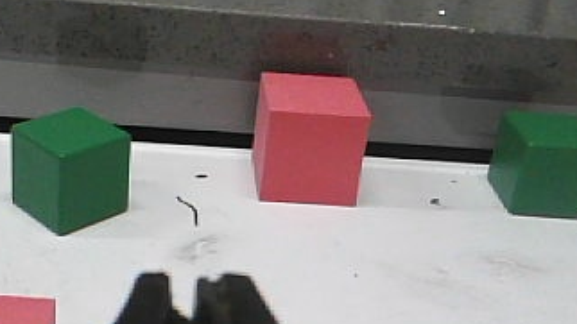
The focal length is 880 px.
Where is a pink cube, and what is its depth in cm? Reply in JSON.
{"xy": [312, 122], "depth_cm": 50.4}
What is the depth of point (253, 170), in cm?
56.2
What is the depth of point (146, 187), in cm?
53.1
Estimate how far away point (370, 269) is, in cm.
47.2
